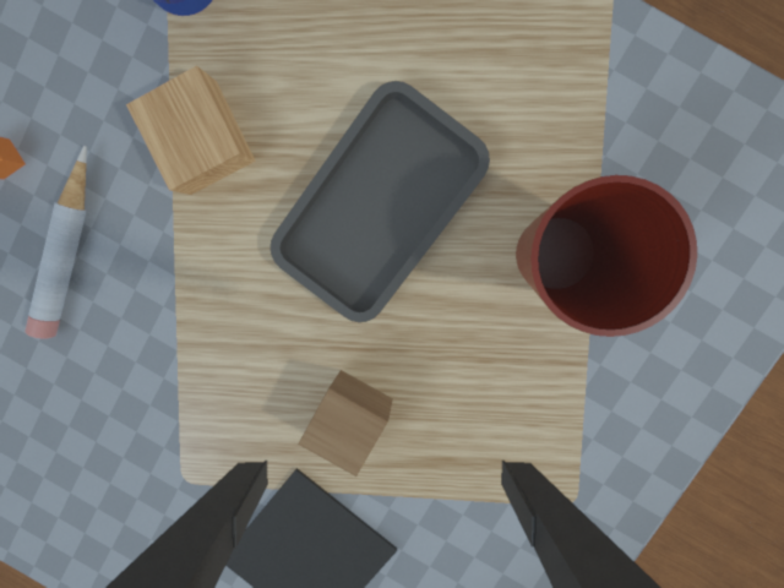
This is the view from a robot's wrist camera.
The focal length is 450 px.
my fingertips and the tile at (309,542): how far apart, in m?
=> 0.225m.
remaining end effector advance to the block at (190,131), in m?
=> 0.152m.
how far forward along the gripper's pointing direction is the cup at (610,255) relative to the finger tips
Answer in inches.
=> 5.3in.
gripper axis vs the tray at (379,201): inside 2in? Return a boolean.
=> False
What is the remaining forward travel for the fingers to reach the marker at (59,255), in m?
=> 0.171m.
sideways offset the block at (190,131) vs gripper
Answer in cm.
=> Left: 11.4cm.
